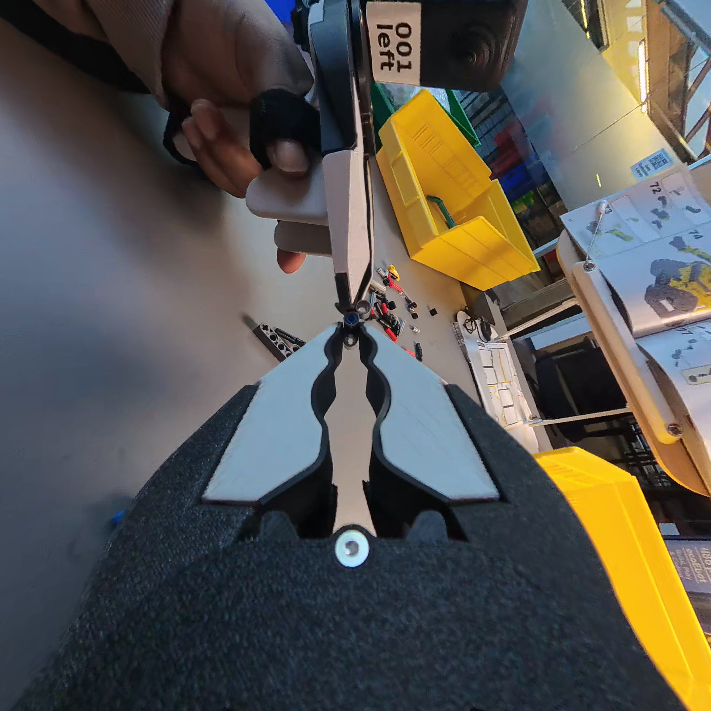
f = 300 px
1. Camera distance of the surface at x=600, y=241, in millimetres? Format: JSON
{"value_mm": 357}
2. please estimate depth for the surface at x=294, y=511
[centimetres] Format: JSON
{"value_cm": 6.9}
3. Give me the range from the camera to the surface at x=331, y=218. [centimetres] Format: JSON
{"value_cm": 13.1}
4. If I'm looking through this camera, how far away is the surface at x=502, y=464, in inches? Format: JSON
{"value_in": 2.8}
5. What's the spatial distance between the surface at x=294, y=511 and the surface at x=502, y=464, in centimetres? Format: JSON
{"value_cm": 5.0}
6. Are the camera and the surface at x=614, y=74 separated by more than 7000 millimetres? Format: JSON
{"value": false}
